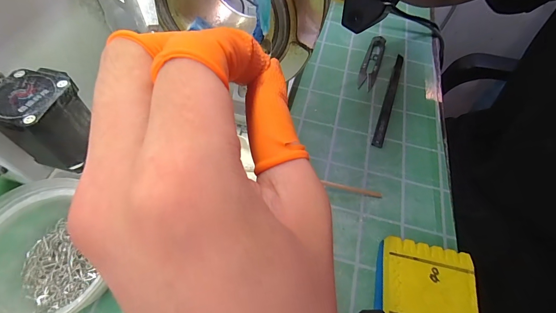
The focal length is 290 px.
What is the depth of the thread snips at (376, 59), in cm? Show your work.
Edges: (376, 36), (359, 89)
Real size ≈ 7.4 cm
Size in pixels = √((376 - 359)² + (89 - 36)²) = 56 px
Depth = focal length × real size / size in pixels = 290 × 7.4 / 56 = 38.3 cm
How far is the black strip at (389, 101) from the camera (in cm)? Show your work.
Edges: (400, 55), (376, 146)
Real size ≈ 11.6 cm
Size in pixels = √((400 - 376)² + (146 - 55)²) = 94 px
Depth = focal length × real size / size in pixels = 290 × 11.6 / 94 = 35.8 cm
